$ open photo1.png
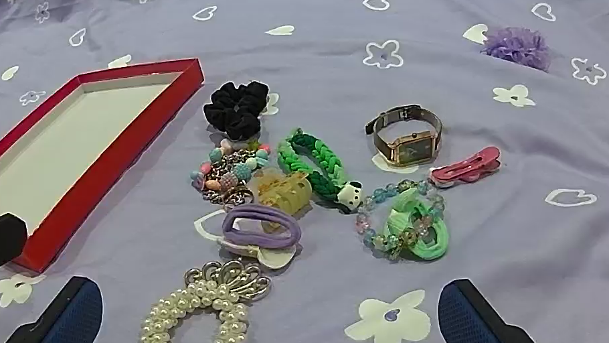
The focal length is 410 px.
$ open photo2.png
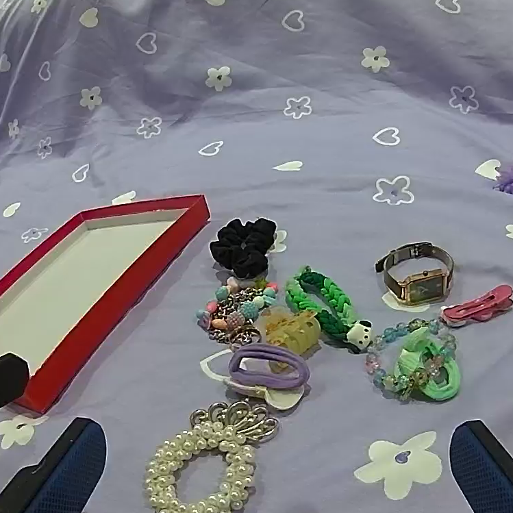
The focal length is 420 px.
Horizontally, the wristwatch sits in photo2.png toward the right.
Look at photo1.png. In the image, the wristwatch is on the right.
